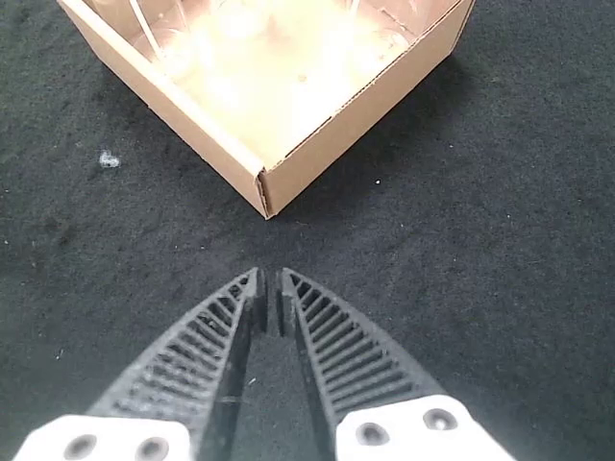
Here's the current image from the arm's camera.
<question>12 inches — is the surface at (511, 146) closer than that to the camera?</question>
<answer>Yes.</answer>
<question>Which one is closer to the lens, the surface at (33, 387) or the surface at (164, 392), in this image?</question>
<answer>surface at (164, 392)</answer>
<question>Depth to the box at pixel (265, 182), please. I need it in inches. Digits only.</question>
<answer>7.4</answer>
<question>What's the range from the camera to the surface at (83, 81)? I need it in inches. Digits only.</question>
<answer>10.4</answer>
